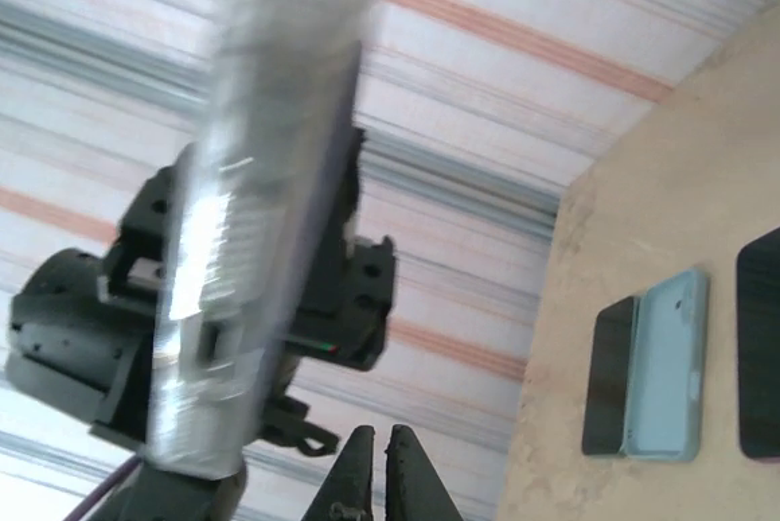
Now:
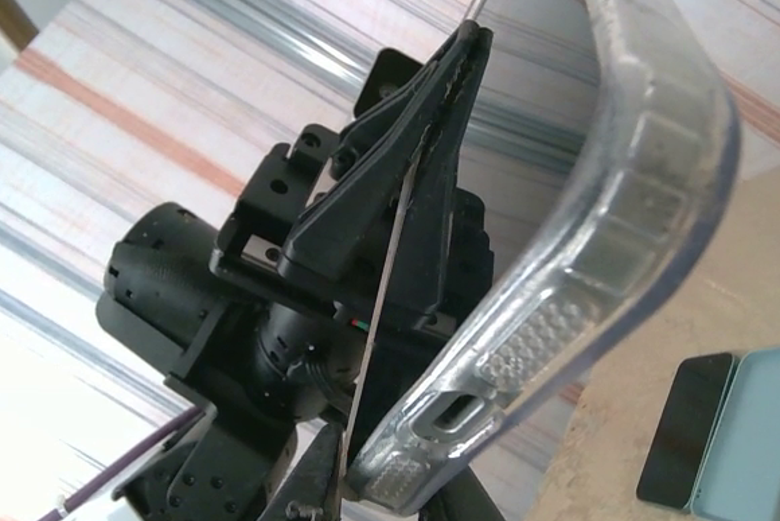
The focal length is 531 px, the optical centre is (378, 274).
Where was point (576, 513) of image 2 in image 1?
[538, 485]
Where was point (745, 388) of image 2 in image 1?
[649, 324]
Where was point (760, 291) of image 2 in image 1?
[648, 232]
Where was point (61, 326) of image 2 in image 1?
out of view
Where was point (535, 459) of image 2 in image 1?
[499, 444]
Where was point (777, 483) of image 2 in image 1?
[686, 404]
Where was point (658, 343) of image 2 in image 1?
[578, 304]
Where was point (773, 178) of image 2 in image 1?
[641, 128]
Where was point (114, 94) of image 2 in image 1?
[5, 181]
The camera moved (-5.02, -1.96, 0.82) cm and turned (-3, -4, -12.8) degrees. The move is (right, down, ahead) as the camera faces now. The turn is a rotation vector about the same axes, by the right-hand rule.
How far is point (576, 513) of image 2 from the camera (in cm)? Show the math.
Same point in image 1: (538, 485)
Lens distortion: small
Without the rotation = (538, 485) rotated by (3, 4, 12.8) degrees = (527, 492)
Parallax in x = 527 - 576 = -49 px
Pixels from centre = 527 - 378 = 149 px
Depth = (focal length * move right - pixels from centre * move ahead) / parallax = (531 * (-5.02) - 149 * 0.82) / (-49) = (-2665.62 - 122.18) / (-49) = -2787.8 / (-49) = 56.9 cm
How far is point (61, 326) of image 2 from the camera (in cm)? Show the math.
Same point in image 1: out of view, so can't triangulate
Depth by eye: about 70.5 cm
